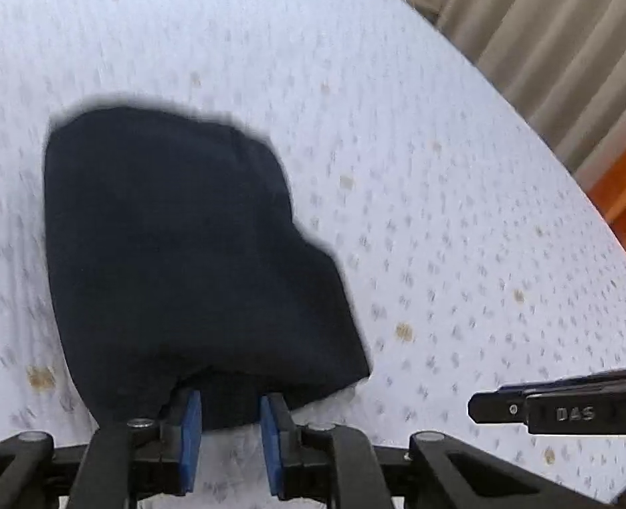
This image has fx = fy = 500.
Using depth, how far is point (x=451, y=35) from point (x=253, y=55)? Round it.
1.5 m.

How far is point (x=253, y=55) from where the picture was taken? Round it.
0.7 m.

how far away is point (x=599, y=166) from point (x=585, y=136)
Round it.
0.1 m.

